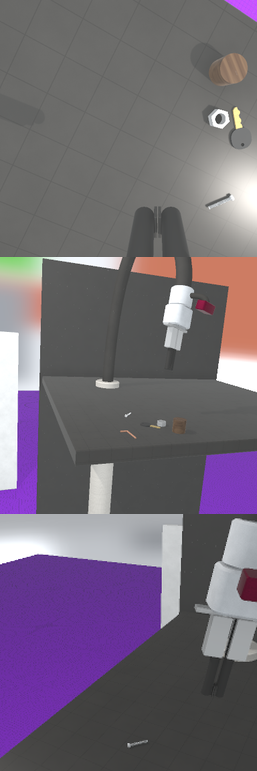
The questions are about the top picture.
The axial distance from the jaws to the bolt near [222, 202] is 131 millimetres.
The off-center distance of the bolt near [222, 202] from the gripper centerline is 78 millimetres to the right.
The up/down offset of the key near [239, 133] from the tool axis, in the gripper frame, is 37 millimetres up.
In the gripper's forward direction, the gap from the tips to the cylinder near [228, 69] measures 110 millimetres.
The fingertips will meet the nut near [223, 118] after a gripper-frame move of 75 millimetres to the right, 54 millimetres up and 133 millimetres forward.
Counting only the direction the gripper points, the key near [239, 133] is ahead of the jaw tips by 138 millimetres.
